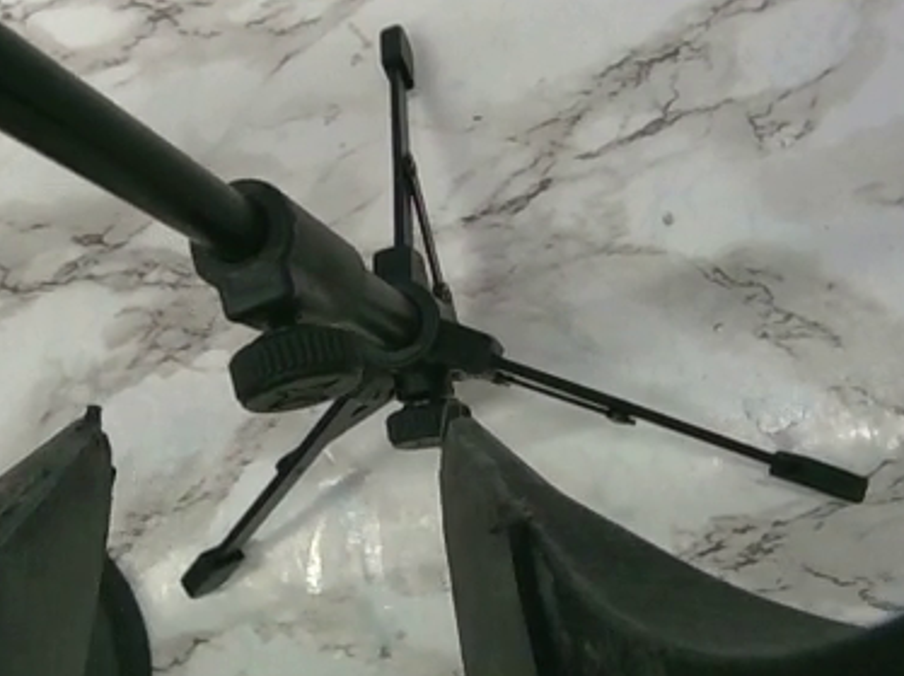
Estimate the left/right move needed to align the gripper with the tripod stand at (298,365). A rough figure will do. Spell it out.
Four millimetres right
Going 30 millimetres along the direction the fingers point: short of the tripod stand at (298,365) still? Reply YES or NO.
NO
